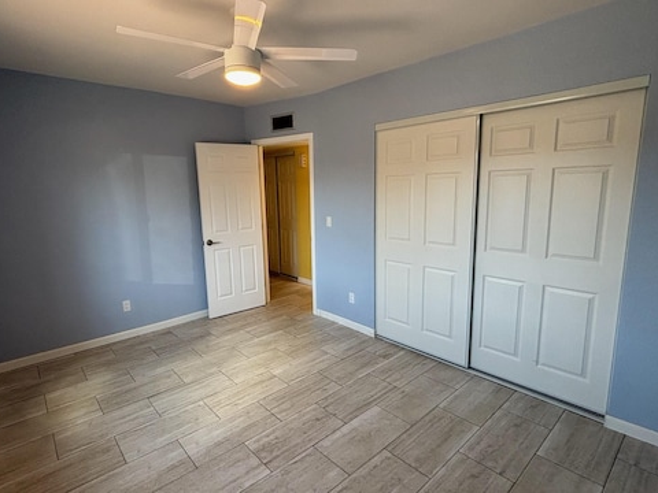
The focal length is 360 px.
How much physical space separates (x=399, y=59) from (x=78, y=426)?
3.41 m

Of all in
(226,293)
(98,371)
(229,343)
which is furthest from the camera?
(226,293)

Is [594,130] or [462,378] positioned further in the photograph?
[462,378]

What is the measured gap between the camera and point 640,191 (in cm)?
209

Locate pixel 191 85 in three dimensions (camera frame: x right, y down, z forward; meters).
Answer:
(-1.29, -1.50, 3.26)

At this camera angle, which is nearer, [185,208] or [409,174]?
[409,174]

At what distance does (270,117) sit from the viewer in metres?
4.05

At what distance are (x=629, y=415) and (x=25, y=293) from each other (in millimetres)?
4405

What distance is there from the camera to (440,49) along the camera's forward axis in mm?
2651

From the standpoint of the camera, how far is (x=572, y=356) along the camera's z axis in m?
2.46

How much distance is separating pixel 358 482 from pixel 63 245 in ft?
9.89

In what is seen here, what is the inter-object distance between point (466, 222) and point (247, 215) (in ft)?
8.06

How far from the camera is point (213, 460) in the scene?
1962 millimetres

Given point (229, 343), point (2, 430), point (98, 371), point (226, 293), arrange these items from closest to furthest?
point (2, 430) < point (98, 371) < point (229, 343) < point (226, 293)

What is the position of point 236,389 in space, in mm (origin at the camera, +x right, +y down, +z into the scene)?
(-702, 1072, 2648)

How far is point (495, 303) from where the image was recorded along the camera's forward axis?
9.08 feet

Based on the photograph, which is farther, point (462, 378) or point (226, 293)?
point (226, 293)

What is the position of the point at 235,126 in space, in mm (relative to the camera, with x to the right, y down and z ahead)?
(-1130, -1426, 4201)

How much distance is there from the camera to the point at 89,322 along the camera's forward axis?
323 centimetres

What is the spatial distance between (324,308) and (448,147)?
7.13 feet

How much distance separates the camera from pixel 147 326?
142 inches

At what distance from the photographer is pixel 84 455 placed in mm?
1948

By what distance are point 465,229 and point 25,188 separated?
3546 millimetres
